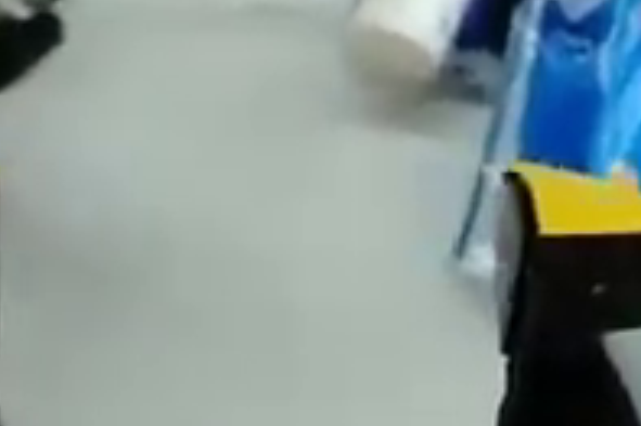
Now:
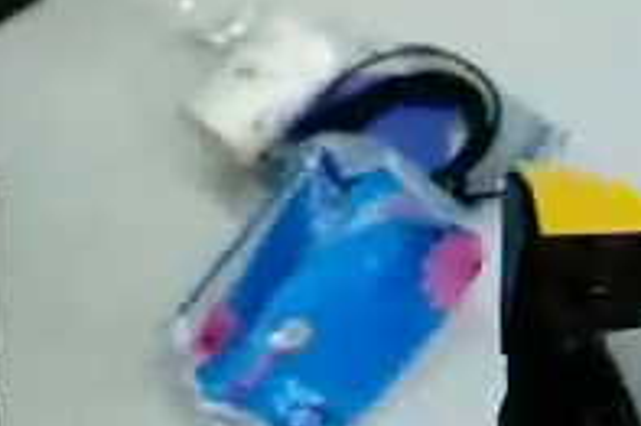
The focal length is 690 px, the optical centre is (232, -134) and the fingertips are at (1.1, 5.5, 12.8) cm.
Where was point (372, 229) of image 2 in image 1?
out of view
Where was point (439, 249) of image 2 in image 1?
out of view
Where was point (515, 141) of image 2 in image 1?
out of view
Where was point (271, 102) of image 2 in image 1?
out of view
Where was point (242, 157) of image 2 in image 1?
[432, 64]
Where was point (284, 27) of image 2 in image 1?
out of view
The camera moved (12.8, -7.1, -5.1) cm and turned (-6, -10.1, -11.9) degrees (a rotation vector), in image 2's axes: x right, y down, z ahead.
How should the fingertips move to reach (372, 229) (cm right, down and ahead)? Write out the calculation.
Match in image 1: out of view, so can't triangulate
Estimated depth ≈ 26.1 cm
Right of the camera ≈ 6.0 cm
Down from the camera ≈ 15.5 cm
Offset = (right, down, depth) - fingertips = (6.0, 15.5, 26.1) - (1.1, 5.5, 12.8) = (4.9, 10.0, 13.3) cm
Would the fingertips close on that exact spot? no
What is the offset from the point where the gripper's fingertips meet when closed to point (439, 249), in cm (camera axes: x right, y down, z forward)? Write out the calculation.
Match in image 1: out of view, so can't triangulate
Estimated depth ≈ 24.7 cm
Right of the camera ≈ 8.6 cm
Down from the camera ≈ 16.0 cm
Offset = (right, down, depth) - fingertips = (8.6, 16.0, 24.7) - (1.1, 5.5, 12.8) = (7.5, 10.5, 11.9) cm
Would the fingertips close on that exact spot? no
